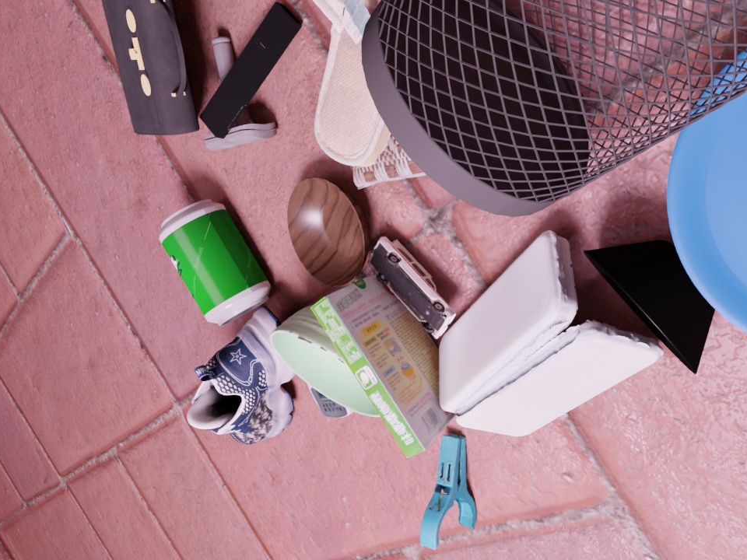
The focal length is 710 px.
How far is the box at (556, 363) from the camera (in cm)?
66.0
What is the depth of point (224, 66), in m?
0.762
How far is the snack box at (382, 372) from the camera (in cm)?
70.9
